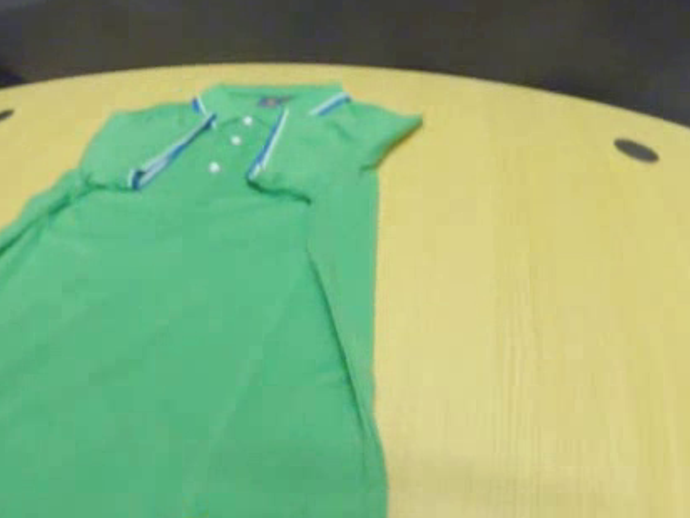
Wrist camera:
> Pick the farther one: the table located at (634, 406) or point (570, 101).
point (570, 101)
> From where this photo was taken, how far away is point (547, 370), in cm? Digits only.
28.5
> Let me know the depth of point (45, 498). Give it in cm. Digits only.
21.0
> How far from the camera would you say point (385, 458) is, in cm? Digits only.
23.6
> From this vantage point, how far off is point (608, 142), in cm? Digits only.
55.3
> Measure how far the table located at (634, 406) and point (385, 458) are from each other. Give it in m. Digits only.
0.151
